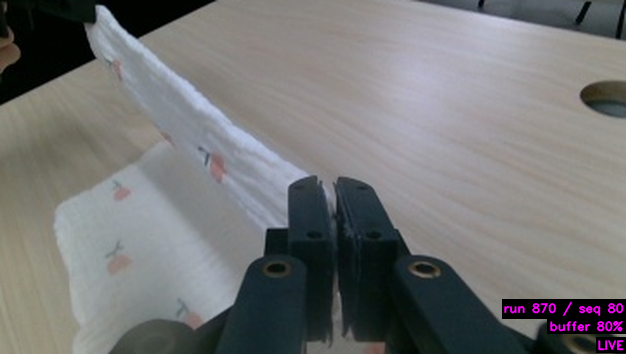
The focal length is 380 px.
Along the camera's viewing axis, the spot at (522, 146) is 28 centimetres out.
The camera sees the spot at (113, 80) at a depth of 48 centimetres.
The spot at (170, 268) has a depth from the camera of 25 centimetres.
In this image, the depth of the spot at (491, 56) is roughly 36 centimetres.
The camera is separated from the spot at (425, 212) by 25 centimetres.
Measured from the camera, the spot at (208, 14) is 58 centimetres away.
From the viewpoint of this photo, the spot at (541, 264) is 21 centimetres away.
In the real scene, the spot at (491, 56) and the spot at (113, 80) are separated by 44 centimetres, point to point.
